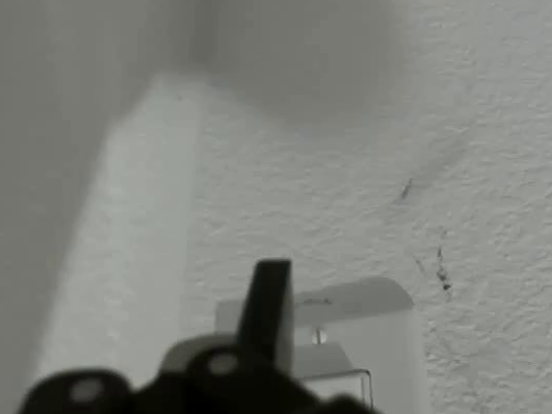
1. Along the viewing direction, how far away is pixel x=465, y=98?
310 millimetres
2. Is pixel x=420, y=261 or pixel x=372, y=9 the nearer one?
pixel x=420, y=261
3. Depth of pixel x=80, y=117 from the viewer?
266 millimetres
